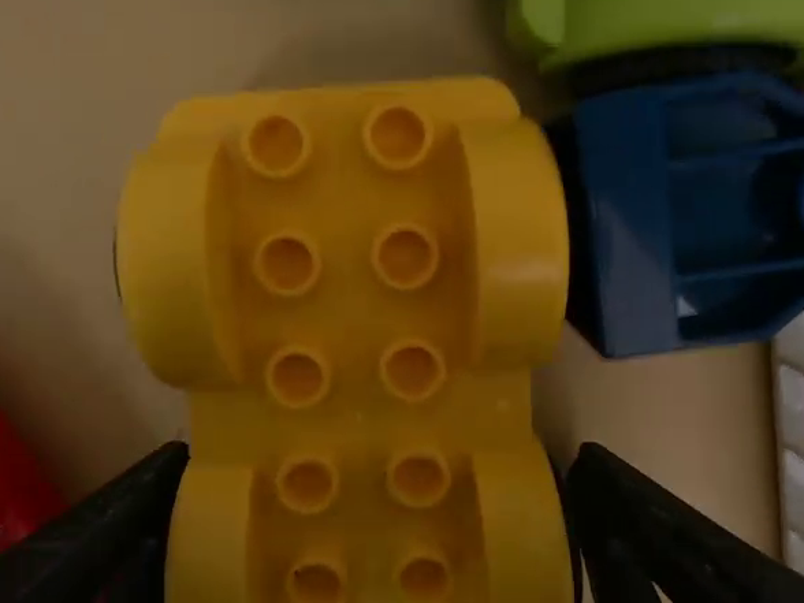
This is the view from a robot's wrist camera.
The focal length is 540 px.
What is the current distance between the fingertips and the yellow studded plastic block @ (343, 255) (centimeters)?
4.5cm.
